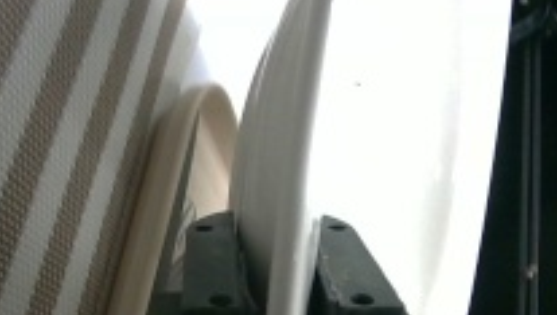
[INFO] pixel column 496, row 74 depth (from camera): 231 millimetres.
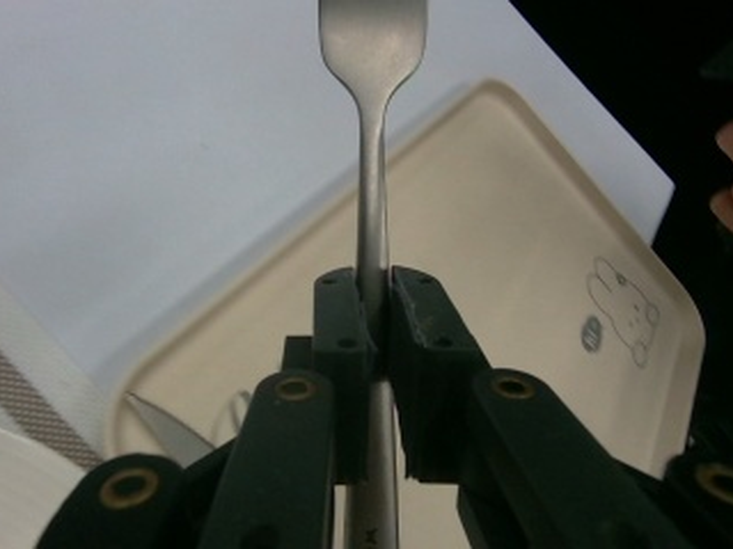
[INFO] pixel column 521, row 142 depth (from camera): 394 millimetres.
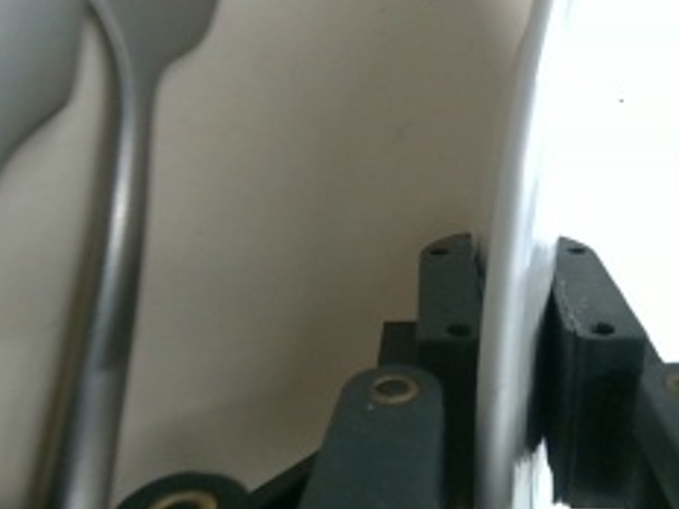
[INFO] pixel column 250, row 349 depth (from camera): 113 millimetres.
